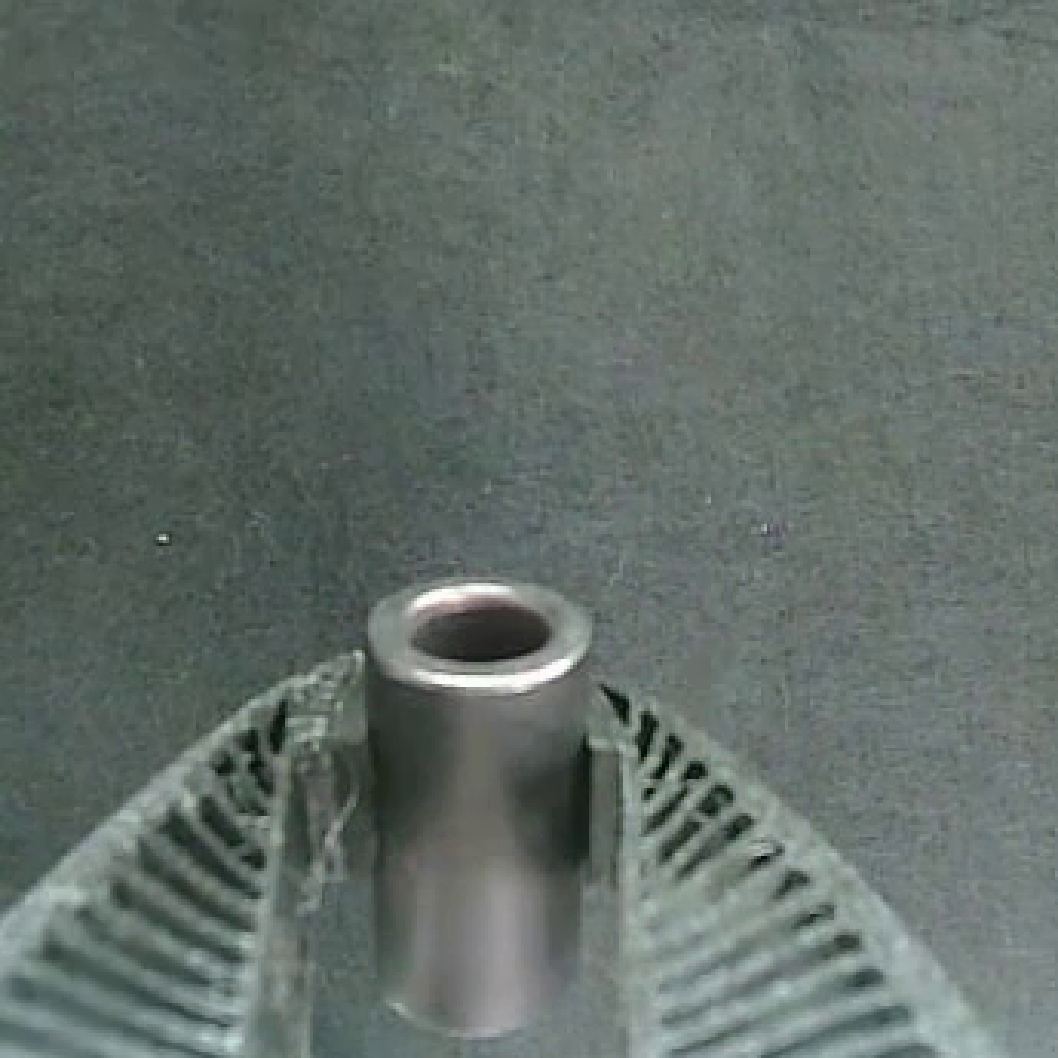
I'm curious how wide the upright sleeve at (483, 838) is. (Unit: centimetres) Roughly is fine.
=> About 2 cm
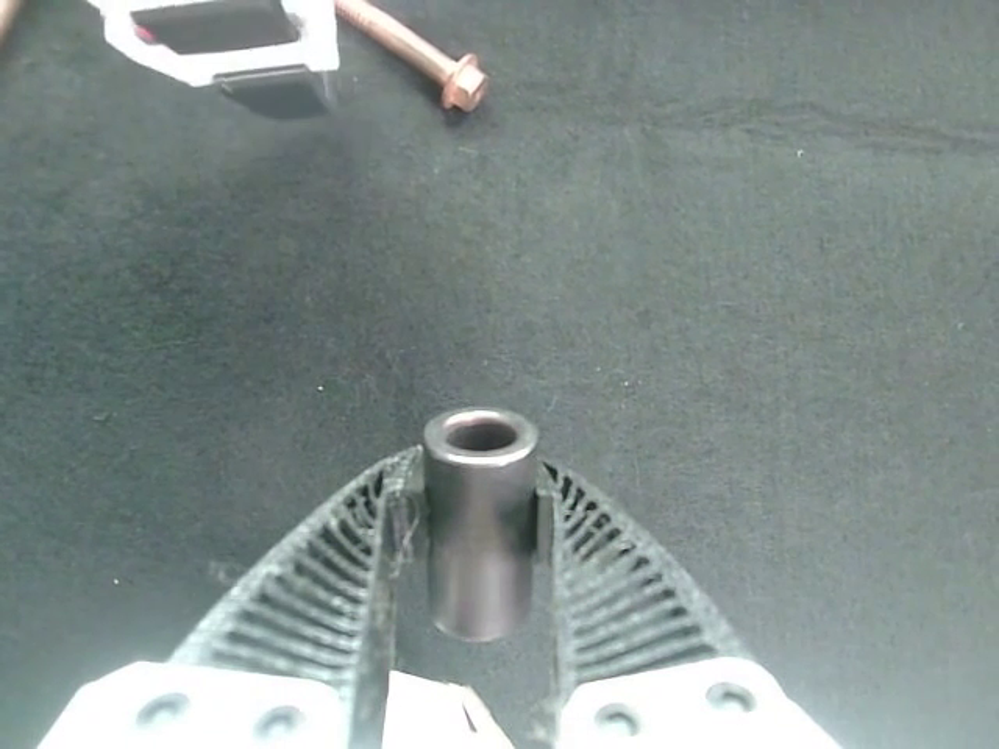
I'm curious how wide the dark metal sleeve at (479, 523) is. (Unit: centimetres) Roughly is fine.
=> About 2 cm
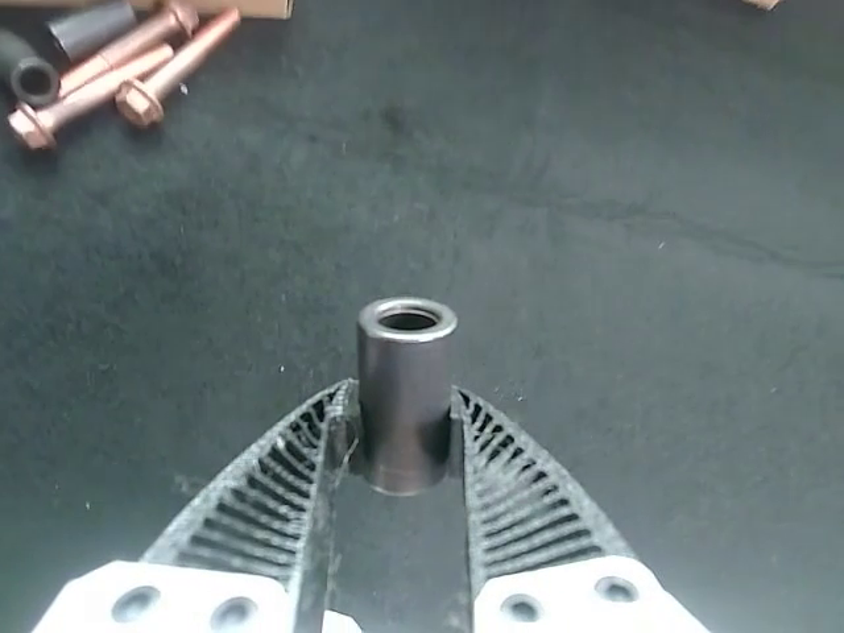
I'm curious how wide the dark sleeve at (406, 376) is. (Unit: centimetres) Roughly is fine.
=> About 2 cm
